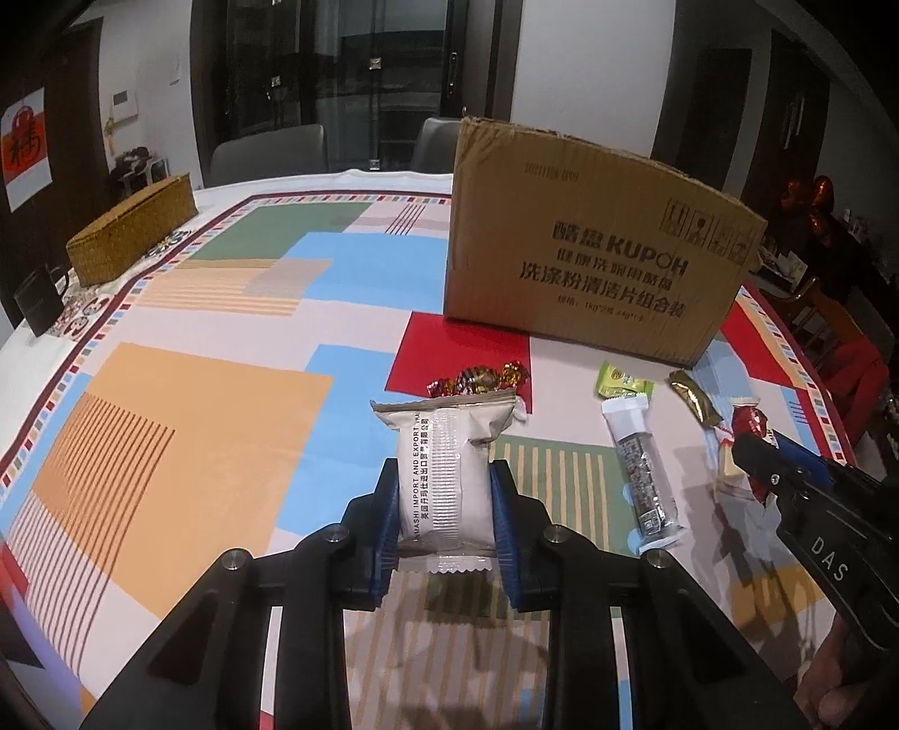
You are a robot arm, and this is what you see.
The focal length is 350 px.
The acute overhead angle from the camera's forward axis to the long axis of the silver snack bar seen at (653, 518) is 7 deg.
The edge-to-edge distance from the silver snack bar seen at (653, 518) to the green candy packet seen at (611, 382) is 3.8 centimetres.
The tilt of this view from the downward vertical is 45 deg.
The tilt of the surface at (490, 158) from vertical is 3 deg.
